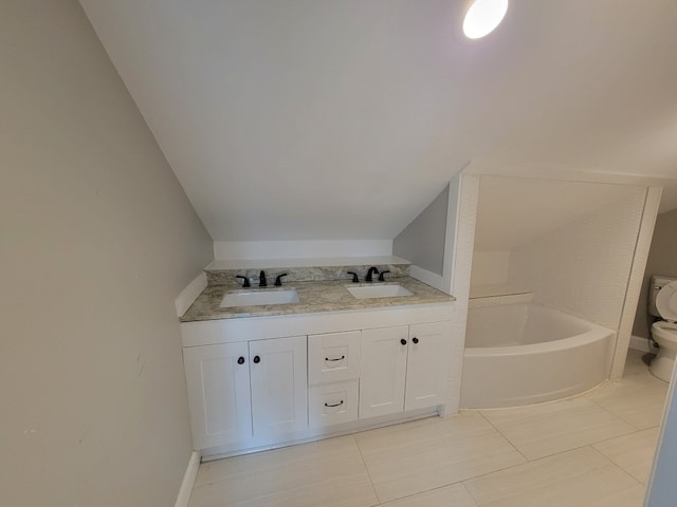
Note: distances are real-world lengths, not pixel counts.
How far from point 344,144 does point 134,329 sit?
116 centimetres

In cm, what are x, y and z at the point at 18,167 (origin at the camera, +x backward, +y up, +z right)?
(-53, 17, -63)

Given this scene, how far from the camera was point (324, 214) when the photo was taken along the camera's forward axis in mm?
1913

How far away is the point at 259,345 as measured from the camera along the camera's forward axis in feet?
4.79

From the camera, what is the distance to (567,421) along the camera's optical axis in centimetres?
186

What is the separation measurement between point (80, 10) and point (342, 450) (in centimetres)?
218

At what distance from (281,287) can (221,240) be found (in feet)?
2.06

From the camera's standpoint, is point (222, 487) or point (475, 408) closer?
point (222, 487)

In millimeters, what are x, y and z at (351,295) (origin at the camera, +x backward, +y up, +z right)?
(-1754, -272, 86)

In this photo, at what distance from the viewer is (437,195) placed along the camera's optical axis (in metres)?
1.86

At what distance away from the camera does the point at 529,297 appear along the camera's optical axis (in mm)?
2736

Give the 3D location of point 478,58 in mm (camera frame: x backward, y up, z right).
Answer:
(-1011, 733, 526)

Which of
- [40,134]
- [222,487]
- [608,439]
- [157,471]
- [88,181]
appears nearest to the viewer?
[40,134]

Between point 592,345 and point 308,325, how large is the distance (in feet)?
7.46

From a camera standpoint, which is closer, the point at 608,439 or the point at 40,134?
the point at 40,134

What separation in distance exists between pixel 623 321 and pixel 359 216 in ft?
7.74

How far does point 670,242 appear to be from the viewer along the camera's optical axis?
262 cm

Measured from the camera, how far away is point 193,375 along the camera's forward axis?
1.40 m

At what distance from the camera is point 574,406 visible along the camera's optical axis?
6.61ft

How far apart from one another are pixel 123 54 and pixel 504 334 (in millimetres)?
3349

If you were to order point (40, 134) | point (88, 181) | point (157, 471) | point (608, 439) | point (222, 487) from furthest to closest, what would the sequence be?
point (608, 439) > point (222, 487) > point (157, 471) > point (88, 181) > point (40, 134)

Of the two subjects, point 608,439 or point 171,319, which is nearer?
point 171,319

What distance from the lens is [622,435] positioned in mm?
1729
